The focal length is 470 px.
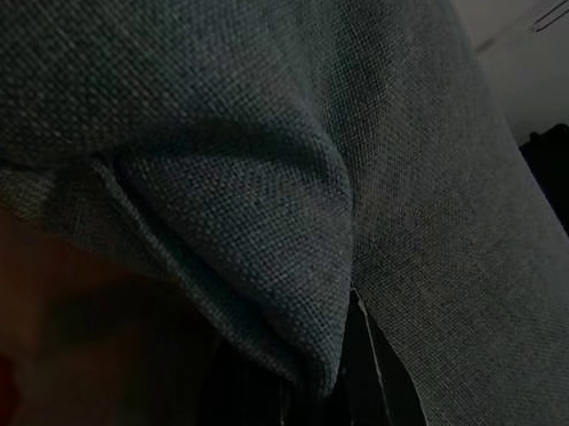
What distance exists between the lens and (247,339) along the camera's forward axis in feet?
0.210

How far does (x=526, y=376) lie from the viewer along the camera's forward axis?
113mm

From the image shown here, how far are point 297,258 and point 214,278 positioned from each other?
0.46 inches

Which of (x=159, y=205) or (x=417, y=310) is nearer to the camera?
(x=159, y=205)

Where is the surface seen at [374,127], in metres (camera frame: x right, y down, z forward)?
(0.019, -0.018, 0.101)

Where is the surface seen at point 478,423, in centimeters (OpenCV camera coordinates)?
(4.3, 4.7, 10.3)

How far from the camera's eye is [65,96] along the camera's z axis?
0.054 meters

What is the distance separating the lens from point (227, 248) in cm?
6.2

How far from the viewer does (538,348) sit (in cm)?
11.6

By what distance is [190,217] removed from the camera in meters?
0.061

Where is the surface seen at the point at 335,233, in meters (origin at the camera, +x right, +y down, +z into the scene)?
(0.008, 0.003, 0.070)

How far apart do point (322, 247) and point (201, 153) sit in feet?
0.071

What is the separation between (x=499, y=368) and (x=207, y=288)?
0.265ft

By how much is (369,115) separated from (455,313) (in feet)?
0.160

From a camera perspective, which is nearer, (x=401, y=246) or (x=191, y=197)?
(x=191, y=197)

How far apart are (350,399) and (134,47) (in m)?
0.054

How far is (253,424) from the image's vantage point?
0.063 m

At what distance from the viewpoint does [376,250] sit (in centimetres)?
10.2

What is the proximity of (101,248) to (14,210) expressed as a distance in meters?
0.012

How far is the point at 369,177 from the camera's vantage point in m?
0.100

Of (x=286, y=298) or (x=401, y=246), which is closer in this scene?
(x=286, y=298)
